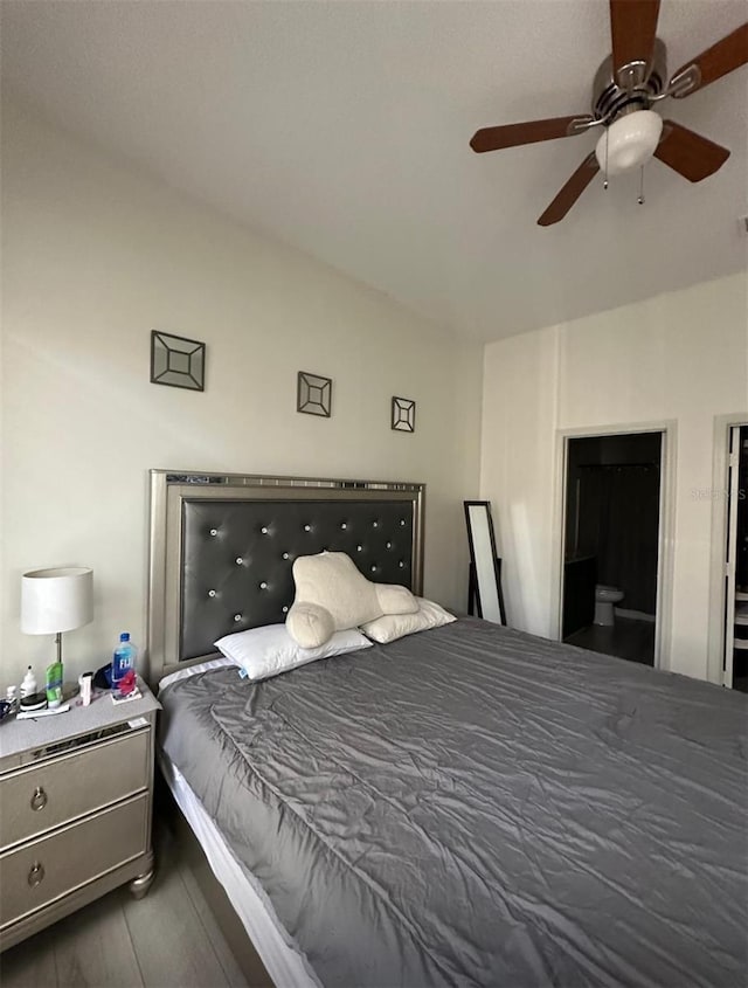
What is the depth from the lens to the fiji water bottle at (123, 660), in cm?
156.4
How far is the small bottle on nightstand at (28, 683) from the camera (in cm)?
140.7
